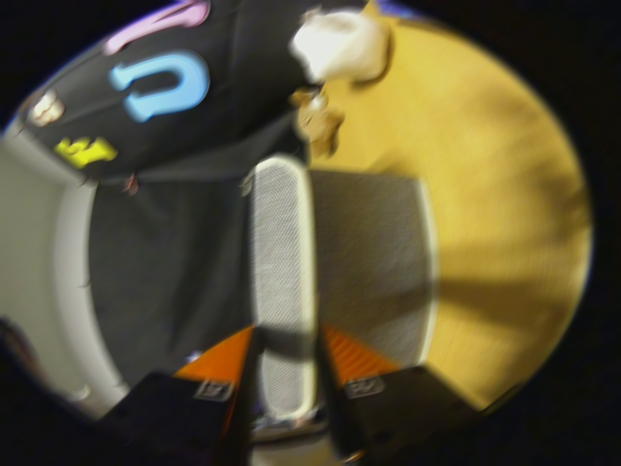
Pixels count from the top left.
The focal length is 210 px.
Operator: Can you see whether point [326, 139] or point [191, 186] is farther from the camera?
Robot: point [191, 186]
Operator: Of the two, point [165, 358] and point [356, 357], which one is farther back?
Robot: point [165, 358]
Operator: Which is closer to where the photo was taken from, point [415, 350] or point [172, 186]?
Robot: point [415, 350]
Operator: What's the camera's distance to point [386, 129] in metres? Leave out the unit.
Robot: 0.267
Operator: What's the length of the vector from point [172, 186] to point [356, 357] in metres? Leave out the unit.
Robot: 1.207
